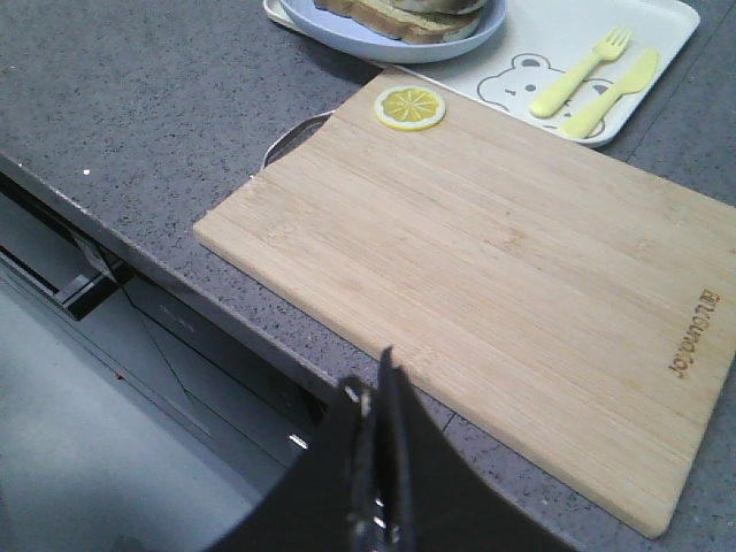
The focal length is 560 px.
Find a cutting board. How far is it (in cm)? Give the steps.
Position in the image: (496, 277)
Opposite edges: (319, 129), (719, 391)
Size in the image = √((719 − 319)² + (391 − 129)²) = 478 px
Physical size ≈ 32.1 cm
Depth = focal length × physical size ÷ size in the image = 560 × 32.1 ÷ 478 = 37.6 cm
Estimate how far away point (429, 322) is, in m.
0.342
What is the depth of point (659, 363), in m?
0.324
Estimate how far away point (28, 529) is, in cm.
105.2
